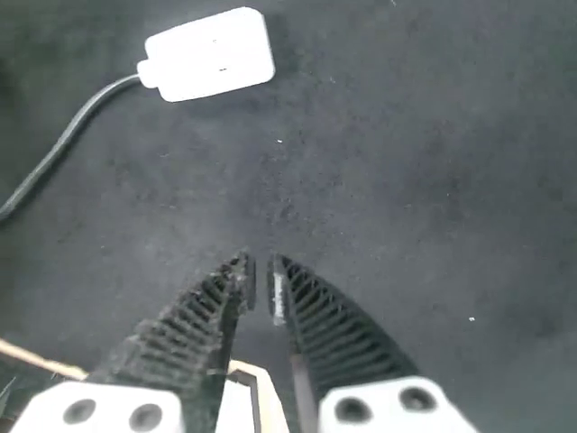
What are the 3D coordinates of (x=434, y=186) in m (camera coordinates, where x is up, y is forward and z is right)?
(0.013, 0.220, 0.081)

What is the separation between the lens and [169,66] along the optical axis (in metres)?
0.180

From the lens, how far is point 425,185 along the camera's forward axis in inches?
8.66

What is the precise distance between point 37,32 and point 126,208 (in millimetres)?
92

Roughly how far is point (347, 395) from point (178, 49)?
0.155 metres

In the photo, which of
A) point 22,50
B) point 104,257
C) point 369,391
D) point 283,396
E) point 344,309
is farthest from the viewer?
point 283,396

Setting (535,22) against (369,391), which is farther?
(535,22)

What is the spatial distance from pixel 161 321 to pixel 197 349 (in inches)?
0.52

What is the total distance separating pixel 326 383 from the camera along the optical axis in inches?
3.25

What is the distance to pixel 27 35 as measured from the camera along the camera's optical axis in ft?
0.626

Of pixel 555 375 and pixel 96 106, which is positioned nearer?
pixel 96 106

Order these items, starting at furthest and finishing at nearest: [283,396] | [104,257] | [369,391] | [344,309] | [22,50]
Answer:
1. [283,396]
2. [104,257]
3. [22,50]
4. [344,309]
5. [369,391]

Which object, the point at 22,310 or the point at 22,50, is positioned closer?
the point at 22,50

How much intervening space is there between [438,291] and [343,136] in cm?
10.9

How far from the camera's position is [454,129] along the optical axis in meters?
0.211

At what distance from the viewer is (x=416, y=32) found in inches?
7.76

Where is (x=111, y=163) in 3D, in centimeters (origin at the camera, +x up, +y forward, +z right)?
(2.4, 21.0, -8.8)

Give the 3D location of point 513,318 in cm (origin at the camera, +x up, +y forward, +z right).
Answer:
(-6.5, 24.8, 13.9)

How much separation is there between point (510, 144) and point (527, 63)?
4.0 centimetres

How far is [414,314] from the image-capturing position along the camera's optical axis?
0.801 ft

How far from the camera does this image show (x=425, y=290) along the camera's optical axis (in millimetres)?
239

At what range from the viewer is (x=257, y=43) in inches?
7.05

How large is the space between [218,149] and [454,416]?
165 millimetres
